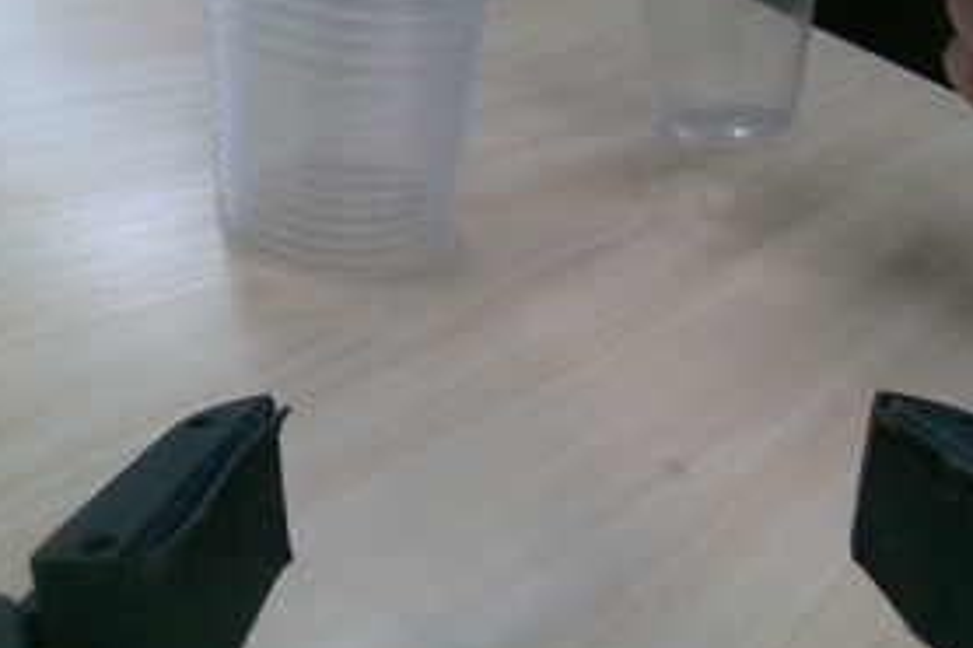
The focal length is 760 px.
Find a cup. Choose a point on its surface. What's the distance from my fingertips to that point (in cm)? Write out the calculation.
Where the fingertips would meet: pixel (562, 439), depth ≈ 11.4 cm
Cup: pixel (344, 47), depth ≈ 17.0 cm
Forward = object depth − fingertip depth = 17.0 − 11.4 = 5.6 cm
Right of the fingertips ≈ -4.4 cm
Down from the fingertips ≈ -8.4 cm
Total distance = √(forward² + right² + down²) = √(5.6² + (-4.4)² + (-8.4)²) = 11.0 cm
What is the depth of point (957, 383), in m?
0.235
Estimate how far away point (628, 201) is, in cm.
27.7
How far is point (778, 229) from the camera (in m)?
0.284
